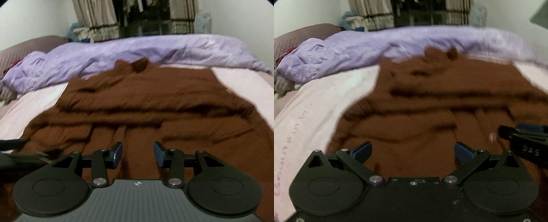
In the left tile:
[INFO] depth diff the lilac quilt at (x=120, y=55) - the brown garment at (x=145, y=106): 31.9 cm
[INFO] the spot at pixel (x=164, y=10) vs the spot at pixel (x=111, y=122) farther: the spot at pixel (x=164, y=10)
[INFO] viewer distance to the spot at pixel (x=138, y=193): 5.0 cm
